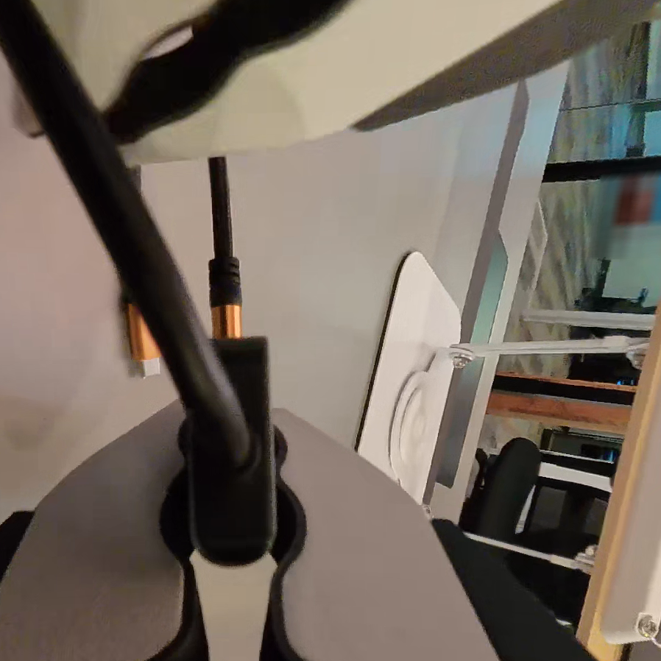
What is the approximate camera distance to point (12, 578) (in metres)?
0.07

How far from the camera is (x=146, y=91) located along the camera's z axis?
0.12 metres

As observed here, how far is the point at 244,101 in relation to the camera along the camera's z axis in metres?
0.12

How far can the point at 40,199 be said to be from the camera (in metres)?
0.18

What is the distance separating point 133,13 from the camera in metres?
0.10

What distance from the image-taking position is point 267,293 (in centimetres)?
29.1

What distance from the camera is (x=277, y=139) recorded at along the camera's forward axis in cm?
12.3

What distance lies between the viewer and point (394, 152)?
15.97 inches

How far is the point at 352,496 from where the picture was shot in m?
0.10
